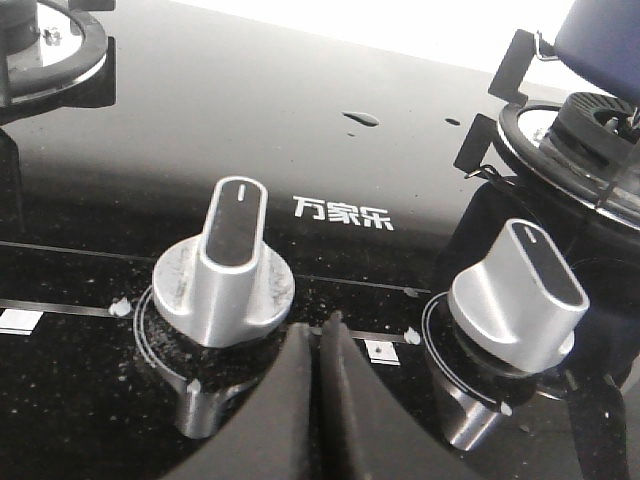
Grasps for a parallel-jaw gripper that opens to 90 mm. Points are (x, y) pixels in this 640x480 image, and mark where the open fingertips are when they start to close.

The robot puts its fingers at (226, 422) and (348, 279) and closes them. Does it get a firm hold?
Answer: No

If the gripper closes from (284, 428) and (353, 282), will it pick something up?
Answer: No

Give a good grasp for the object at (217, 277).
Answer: [[117, 279], [323, 306]]

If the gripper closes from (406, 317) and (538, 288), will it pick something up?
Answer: Yes

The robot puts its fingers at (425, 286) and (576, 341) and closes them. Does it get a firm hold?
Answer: Yes

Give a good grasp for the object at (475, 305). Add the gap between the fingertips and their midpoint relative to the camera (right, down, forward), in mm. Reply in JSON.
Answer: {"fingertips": [[425, 273], [587, 386]], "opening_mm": 63, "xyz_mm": [63, 37, 175]}

